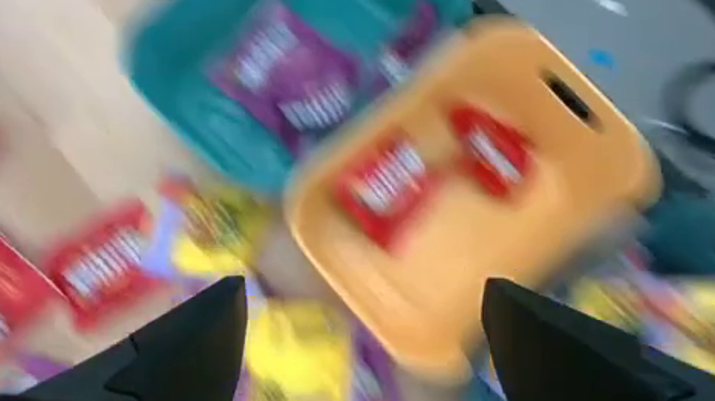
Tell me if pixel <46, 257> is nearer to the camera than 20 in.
Yes.
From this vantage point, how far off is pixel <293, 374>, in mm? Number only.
323
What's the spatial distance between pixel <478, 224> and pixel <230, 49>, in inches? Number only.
9.0
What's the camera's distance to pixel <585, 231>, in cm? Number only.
32.9
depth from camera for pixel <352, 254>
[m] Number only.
0.358
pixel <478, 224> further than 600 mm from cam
No.
